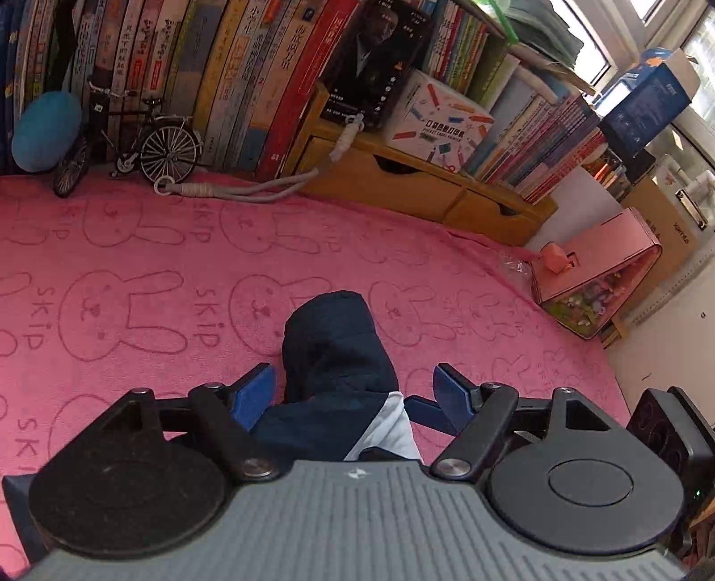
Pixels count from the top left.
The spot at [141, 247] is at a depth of 23 cm.
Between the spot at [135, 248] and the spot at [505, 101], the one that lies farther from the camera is the spot at [505, 101].
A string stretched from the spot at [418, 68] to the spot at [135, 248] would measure 36 cm.
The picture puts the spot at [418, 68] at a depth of 33 cm.
